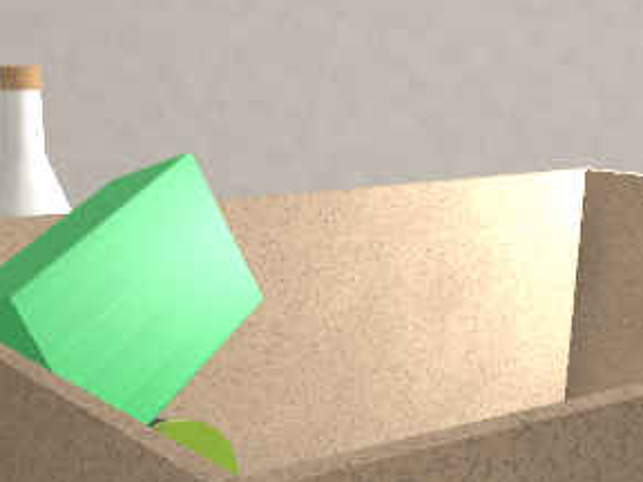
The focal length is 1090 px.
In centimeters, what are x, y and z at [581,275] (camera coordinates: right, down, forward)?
(20.1, 2.9, 89.8)

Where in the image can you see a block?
[123,291]

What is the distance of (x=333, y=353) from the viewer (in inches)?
29.81

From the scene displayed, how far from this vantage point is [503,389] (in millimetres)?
871

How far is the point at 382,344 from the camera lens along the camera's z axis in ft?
2.574

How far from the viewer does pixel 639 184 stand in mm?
852

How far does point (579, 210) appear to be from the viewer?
892mm

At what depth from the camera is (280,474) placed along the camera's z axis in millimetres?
234

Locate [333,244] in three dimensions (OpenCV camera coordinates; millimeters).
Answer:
(7, 3, 743)

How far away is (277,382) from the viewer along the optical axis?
28.75 inches

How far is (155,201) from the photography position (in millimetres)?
536
